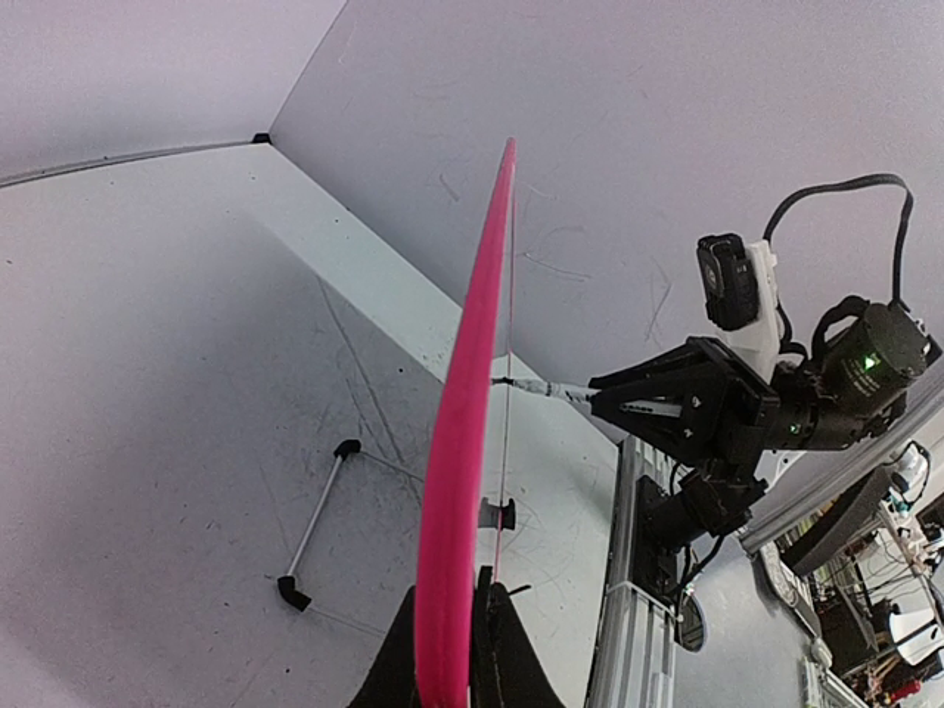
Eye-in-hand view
shift to point the gripper at the pink strip at column 453, row 472: left 0 cm and up 5 cm
